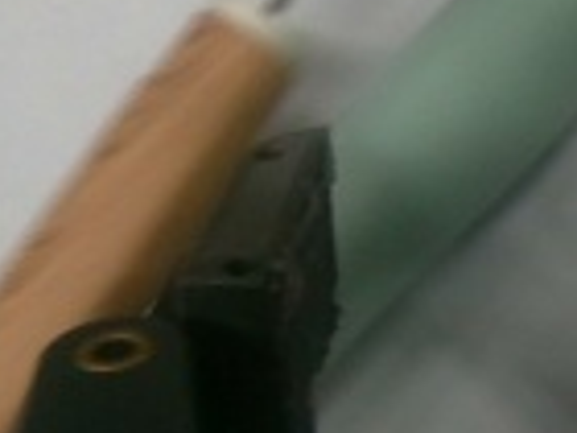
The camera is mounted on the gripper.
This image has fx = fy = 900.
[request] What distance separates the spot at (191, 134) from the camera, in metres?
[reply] 0.126 metres
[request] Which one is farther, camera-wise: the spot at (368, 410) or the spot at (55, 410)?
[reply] The spot at (368, 410)
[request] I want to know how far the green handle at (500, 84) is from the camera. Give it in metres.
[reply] 0.126 metres
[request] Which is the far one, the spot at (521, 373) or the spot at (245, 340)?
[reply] The spot at (521, 373)
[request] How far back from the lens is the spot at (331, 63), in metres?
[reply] 0.155 metres
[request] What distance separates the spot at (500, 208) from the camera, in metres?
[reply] 0.135 metres
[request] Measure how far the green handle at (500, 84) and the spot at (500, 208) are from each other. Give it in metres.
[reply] 0.020 metres
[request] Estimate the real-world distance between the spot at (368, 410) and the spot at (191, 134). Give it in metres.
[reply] 0.047 metres
